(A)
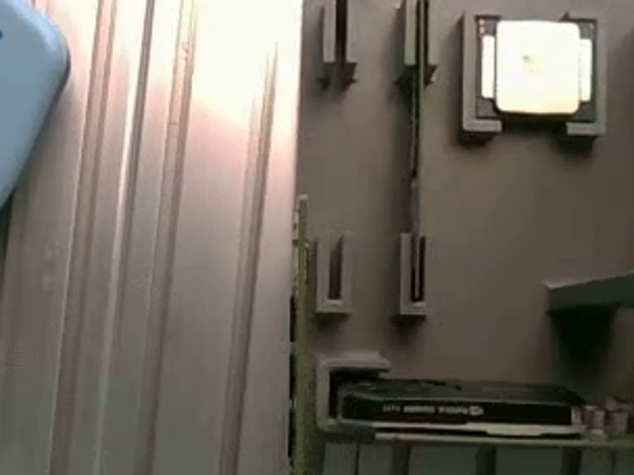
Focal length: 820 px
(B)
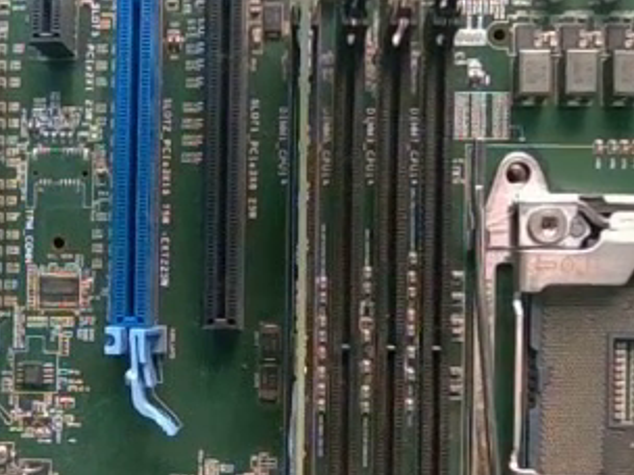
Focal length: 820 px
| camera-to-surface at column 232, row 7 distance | 19.1 cm. |
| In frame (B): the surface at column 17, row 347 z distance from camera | 19.0 cm. |
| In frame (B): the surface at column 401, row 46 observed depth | 19.5 cm. |
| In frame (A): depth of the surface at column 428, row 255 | 36.8 cm. |
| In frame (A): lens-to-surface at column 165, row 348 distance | 37.7 cm. |
